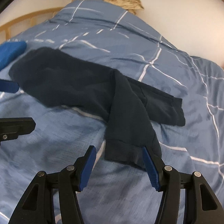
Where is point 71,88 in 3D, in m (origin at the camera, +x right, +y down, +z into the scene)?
(-0.070, -0.042, 0.173)

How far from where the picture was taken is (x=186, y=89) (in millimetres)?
320

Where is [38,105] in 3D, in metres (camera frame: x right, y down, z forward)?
(-0.142, -0.015, 0.171)

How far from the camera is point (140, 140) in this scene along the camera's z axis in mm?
148

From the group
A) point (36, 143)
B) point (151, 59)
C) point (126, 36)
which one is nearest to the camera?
point (36, 143)

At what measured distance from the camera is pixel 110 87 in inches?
8.19

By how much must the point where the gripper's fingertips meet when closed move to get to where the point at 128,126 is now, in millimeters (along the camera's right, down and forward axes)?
(15, -23, 31)

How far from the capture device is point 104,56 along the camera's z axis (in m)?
0.300

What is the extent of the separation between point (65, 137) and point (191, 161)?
0.781 ft

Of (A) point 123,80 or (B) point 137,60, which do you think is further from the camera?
(B) point 137,60

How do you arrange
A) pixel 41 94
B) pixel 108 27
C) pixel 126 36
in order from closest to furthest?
pixel 41 94
pixel 126 36
pixel 108 27

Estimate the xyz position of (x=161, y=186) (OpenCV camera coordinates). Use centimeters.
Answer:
(3.4, 5.2, 5.5)

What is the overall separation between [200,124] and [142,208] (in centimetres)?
26.8

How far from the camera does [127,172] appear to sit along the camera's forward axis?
136mm

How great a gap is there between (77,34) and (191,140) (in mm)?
550

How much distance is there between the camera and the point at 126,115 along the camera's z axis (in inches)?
6.53

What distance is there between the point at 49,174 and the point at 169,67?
1.551 feet

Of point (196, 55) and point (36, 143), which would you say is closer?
point (36, 143)

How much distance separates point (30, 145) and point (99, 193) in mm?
128

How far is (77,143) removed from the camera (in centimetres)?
14.1

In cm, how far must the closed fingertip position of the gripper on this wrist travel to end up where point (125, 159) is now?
2.1

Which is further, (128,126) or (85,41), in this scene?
(85,41)

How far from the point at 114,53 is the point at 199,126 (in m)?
0.344

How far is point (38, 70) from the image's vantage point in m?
0.212

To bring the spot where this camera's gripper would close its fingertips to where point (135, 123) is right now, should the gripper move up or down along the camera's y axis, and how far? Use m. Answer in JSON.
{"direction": "up", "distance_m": 0.026}

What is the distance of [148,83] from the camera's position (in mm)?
285

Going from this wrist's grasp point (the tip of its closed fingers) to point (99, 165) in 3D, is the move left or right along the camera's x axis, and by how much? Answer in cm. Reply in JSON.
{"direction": "left", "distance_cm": 2.8}
